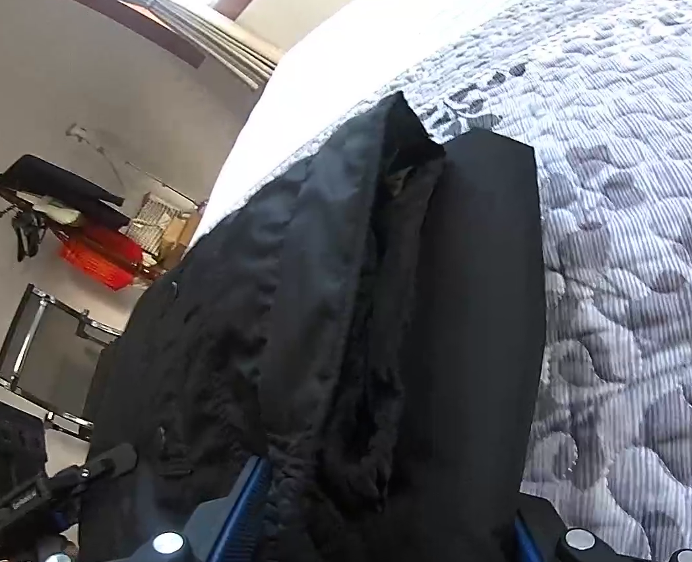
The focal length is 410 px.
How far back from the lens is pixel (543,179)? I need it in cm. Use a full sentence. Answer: Pixel (543,179) sits 17.7 cm from the camera.
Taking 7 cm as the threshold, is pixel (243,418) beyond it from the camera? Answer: yes
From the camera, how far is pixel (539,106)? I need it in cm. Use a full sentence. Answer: Seen from the camera, pixel (539,106) lies at a depth of 21.6 cm.
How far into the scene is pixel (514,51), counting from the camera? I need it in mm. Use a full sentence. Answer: The range from the camera to pixel (514,51) is 282 mm.
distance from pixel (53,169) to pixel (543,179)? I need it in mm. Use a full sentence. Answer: Measured point to point, pixel (53,169) and pixel (543,179) are 2065 mm apart.
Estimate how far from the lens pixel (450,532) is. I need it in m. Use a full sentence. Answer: Looking through the camera, pixel (450,532) is about 0.076 m away.
